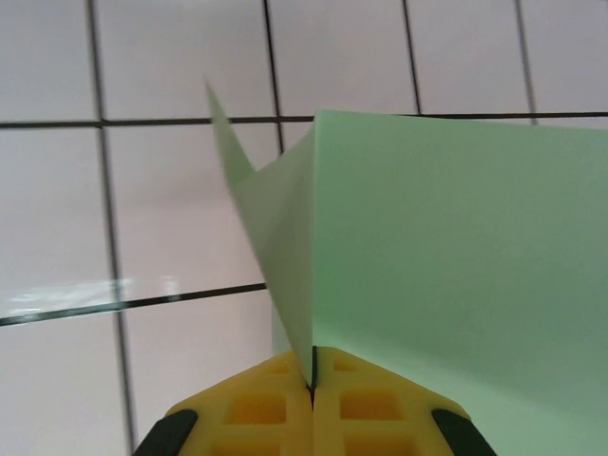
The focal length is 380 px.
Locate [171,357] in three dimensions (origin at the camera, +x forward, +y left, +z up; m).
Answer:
(0.206, 0.073, -0.069)

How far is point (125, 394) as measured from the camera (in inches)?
7.84

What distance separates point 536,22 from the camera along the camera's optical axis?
0.29m

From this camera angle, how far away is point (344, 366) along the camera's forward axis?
79 mm

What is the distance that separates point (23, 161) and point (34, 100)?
0.03 metres

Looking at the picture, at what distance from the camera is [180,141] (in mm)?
215

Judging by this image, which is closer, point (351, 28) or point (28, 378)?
point (28, 378)

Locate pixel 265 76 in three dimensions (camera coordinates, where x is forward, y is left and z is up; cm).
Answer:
(23.1, 2.4, 9.6)

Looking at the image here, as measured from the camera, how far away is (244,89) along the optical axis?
0.745 ft

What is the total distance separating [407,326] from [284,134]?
134 mm

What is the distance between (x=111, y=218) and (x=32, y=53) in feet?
0.32

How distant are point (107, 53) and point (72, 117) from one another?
0.135 ft

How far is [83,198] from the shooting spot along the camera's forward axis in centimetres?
20.0

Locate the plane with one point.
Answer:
[427, 256]

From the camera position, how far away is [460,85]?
270 mm

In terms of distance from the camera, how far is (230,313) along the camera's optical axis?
0.22 m

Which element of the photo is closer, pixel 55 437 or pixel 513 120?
pixel 55 437

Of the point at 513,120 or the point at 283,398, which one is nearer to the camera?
the point at 283,398
